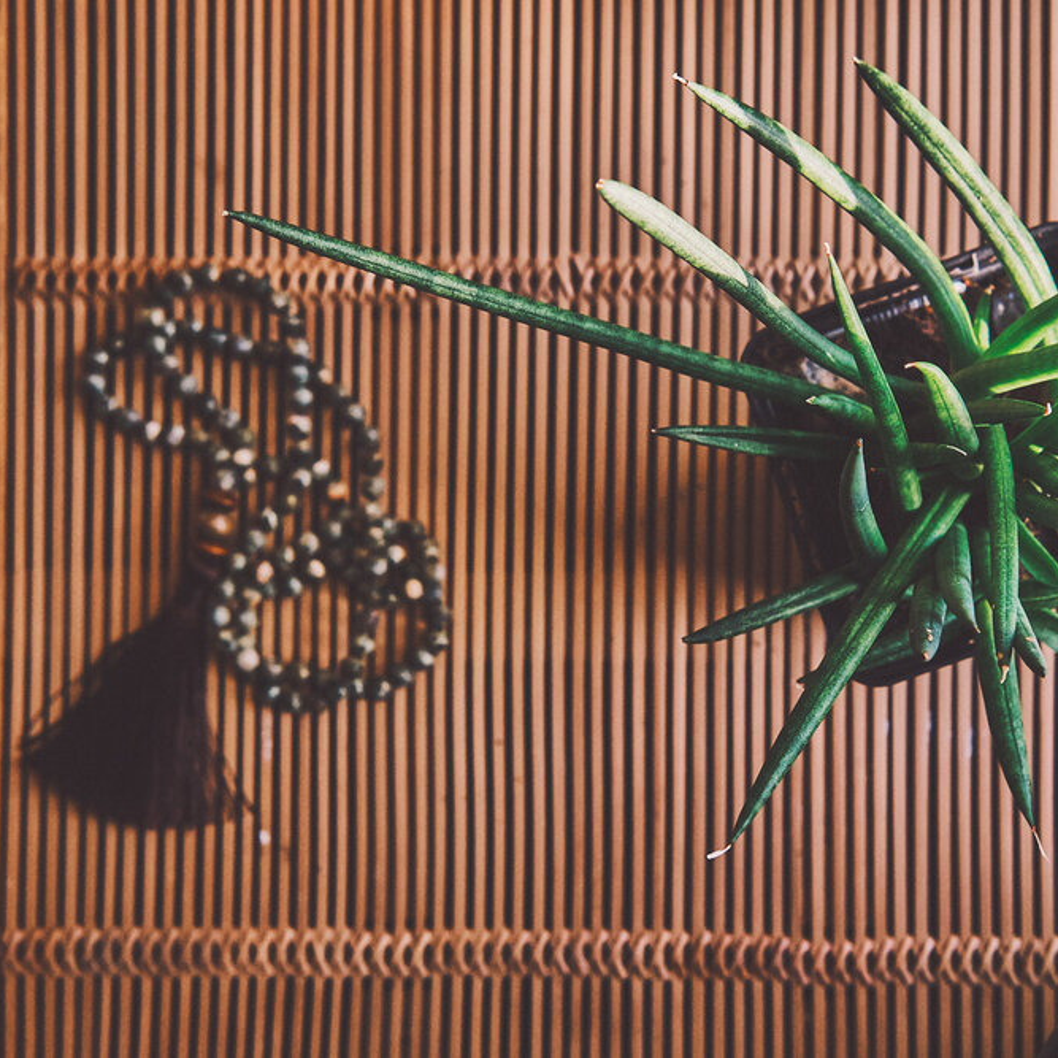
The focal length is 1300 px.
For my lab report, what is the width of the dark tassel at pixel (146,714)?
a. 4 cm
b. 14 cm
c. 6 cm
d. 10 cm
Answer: a
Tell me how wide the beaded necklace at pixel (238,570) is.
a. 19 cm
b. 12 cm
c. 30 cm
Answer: b
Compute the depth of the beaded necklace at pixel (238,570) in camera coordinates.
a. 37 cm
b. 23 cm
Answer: a
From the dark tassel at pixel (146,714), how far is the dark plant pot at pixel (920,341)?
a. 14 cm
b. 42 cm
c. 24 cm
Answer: c
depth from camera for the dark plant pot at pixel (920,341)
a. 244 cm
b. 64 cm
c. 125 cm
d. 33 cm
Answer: d
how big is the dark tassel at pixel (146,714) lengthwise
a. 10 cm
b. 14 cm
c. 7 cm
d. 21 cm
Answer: a
